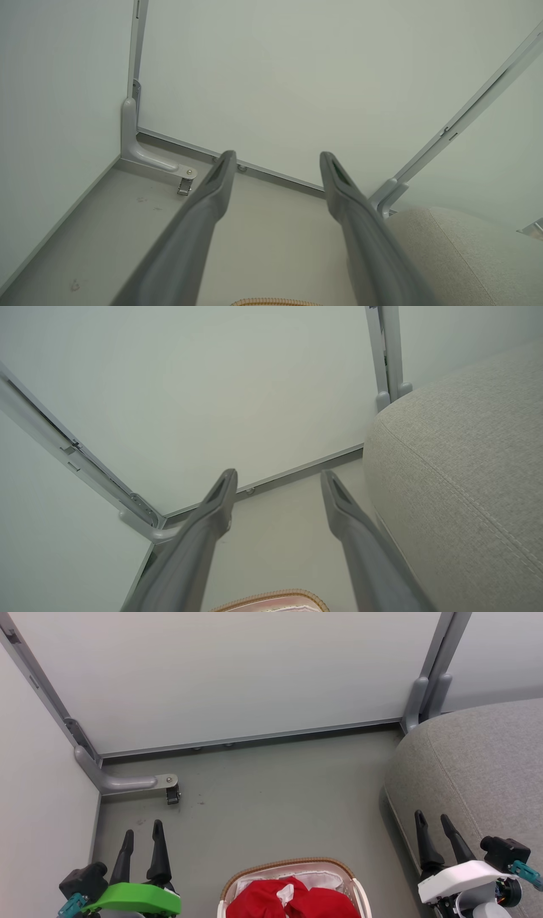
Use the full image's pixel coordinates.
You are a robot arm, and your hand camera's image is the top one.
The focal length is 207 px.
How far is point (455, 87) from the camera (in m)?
0.615
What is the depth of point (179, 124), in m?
0.669
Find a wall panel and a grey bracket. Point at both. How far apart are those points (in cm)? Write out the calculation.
Wall panel: at (271, 76), depth ≈ 58.7 cm
Grey bracket: at (148, 156), depth ≈ 57.9 cm
Offset across the image ≈ 41.7 cm
Depth offset = 58.7 - 57.9 = 0.8 cm
Straight-line distance = sqrt(offset across the image^2 + depth offset^2) = sqrt(41.7^2 + 0.8^2) = 41.7 cm
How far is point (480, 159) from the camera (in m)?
0.782
